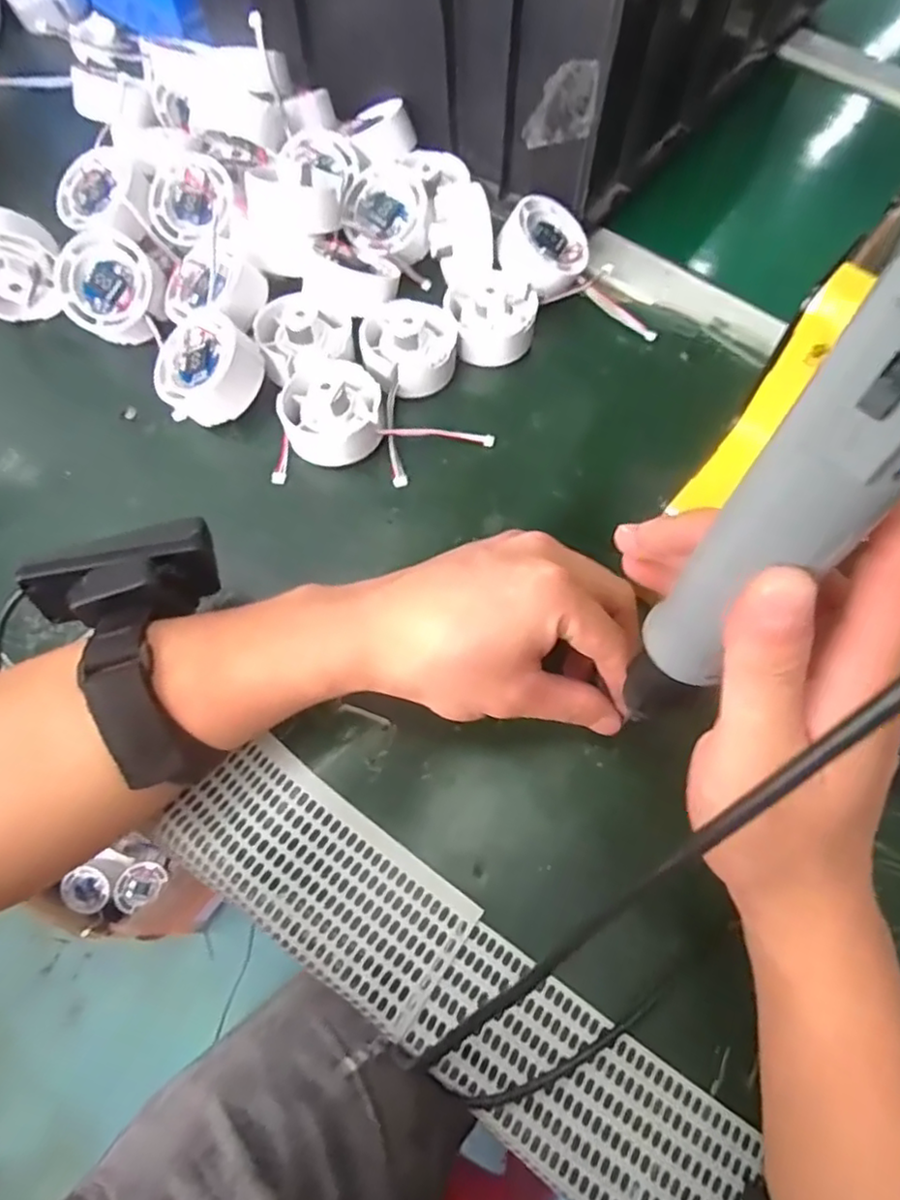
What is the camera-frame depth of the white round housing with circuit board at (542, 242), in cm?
40.6
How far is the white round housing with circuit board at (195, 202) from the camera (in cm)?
40.5
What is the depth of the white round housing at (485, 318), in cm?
39.3
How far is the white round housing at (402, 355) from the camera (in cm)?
37.7
